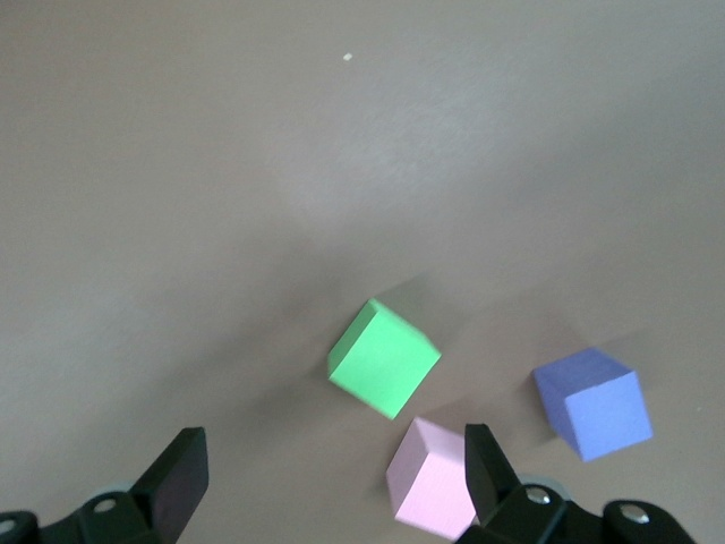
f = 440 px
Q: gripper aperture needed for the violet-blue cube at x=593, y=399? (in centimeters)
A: About 8.3 centimeters.
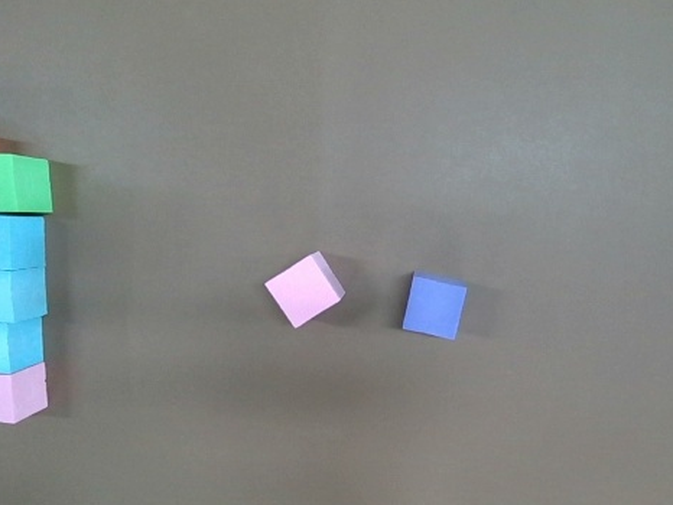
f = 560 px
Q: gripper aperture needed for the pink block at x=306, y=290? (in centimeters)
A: About 6.8 centimeters.
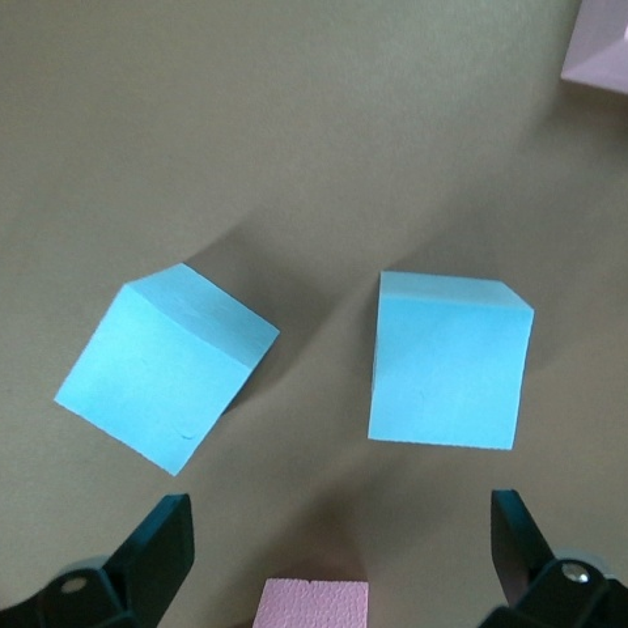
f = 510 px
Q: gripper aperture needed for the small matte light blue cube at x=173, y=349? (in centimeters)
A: About 5.8 centimeters.
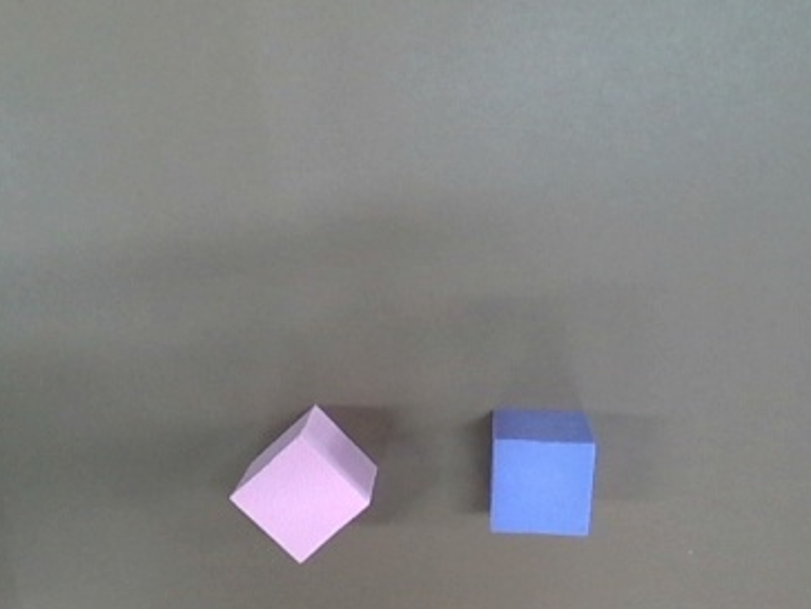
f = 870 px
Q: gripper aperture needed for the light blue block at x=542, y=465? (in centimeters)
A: About 5.9 centimeters.
